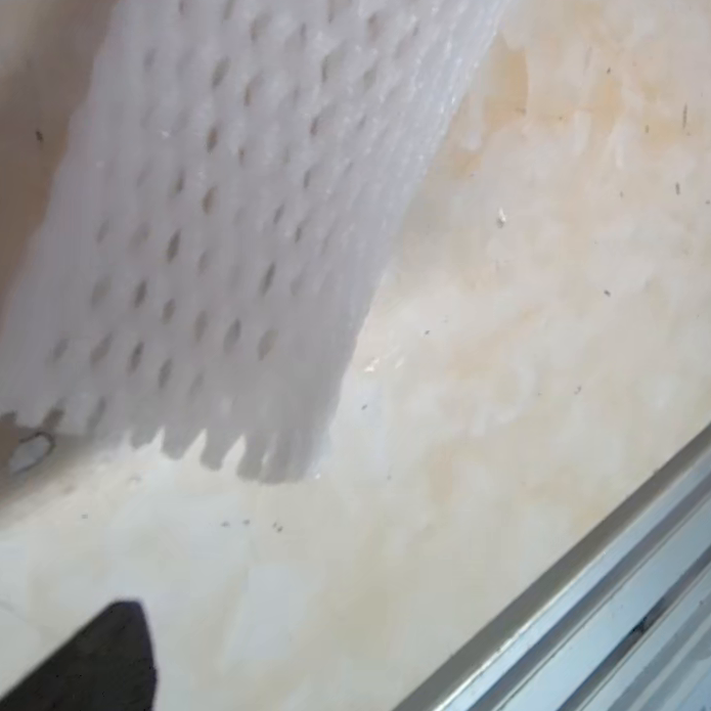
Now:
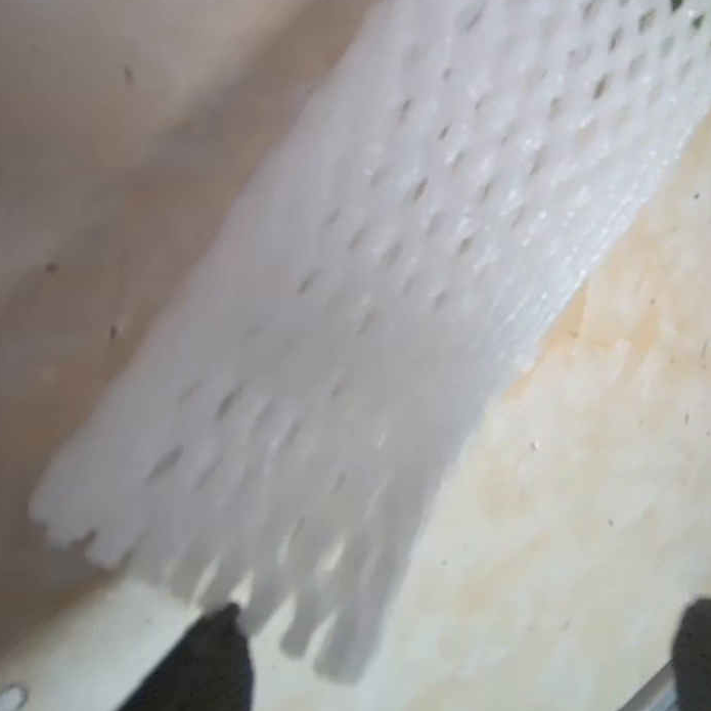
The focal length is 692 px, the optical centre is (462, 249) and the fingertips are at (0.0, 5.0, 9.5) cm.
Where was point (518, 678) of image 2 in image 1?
[535, 438]
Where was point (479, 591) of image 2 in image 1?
[472, 357]
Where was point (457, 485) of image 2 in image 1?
[420, 265]
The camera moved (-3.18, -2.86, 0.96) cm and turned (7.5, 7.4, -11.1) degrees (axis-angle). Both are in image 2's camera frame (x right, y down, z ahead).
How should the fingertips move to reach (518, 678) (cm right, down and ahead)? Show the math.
Match in image 1: (535, 438)
Lens distortion: small, but non-square pixels can throw off triangulation
Depth by eye ≈ 18.3 cm
Right of the camera ≈ 1.5 cm
Down from the camera ≈ 10.7 cm
From the fingertips = (right, down, depth) - fingertips = (1.5, 10.7, 18.3) - (0.0, 5.0, 9.5) = (1.5, 5.7, 8.8) cm
Would closing now pinch that exact spot? no
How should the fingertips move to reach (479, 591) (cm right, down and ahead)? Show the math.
Match in image 1: (472, 357)
Lens distortion: small, but non-square pixels can throw off triangulation
Depth by eye ≈ 16.5 cm
Right of the camera ≈ 0.4 cm
Down from the camera ≈ 7.7 cm
From the fingertips = (right, down, depth) - fingertips = (0.4, 7.7, 16.5) - (0.0, 5.0, 9.5) = (0.4, 2.7, 7.0) cm
Would closing now pinch that exact spot? no
